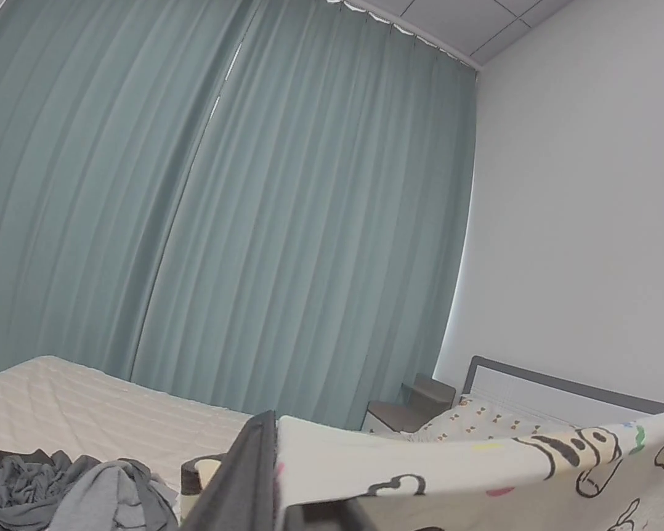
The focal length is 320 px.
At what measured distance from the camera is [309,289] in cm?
162.5

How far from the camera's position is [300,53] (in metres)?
1.653

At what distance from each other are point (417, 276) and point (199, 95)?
157.0 centimetres

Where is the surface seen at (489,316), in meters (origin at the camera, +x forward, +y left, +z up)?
(1.646, -0.843, -0.270)

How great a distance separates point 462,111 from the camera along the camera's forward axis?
2073mm

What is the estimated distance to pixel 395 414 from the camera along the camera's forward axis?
173.6 centimetres

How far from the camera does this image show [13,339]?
106.9 centimetres

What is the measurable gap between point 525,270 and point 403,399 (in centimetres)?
100.8

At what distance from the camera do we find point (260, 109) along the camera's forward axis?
1553 millimetres

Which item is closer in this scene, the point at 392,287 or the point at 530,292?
the point at 530,292

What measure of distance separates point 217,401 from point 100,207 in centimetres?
110.6

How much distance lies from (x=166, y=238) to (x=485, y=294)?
5.545 ft

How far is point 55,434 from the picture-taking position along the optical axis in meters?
0.558

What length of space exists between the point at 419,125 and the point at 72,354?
233.5 cm

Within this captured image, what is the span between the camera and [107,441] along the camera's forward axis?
649mm

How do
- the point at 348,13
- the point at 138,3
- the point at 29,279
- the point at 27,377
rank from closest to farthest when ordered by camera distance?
the point at 27,377
the point at 29,279
the point at 138,3
the point at 348,13

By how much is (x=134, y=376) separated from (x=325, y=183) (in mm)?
1365

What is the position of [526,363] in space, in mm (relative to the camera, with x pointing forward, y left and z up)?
(1335, -893, -437)

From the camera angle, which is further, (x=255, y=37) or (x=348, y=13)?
(x=348, y=13)

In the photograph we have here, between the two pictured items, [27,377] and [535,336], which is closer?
[27,377]

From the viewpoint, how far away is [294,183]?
63.29 inches

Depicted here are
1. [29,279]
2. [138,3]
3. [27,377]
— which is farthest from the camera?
[138,3]

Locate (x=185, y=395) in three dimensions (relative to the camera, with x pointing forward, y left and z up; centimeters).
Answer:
(136.7, 68.7, -63.8)
